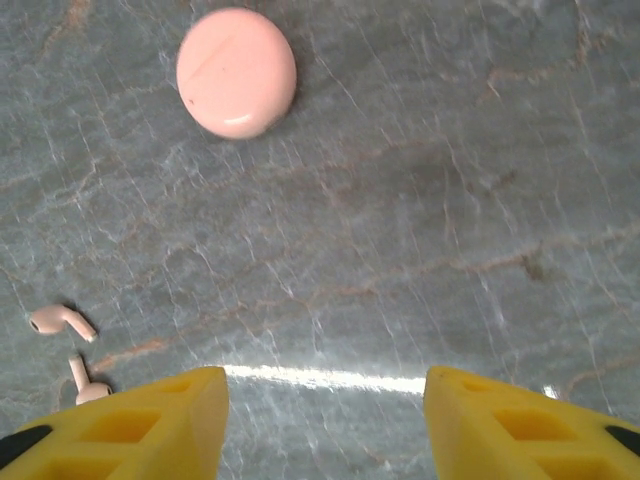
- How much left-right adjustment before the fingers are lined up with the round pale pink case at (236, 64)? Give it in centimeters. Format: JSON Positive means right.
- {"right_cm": -3.4}
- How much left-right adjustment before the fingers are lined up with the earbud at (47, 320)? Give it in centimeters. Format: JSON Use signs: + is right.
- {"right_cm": -14.3}
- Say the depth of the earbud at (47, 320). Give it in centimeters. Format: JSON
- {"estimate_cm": 20.0}
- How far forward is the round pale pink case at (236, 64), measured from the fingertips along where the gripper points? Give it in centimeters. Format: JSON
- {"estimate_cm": 9.4}
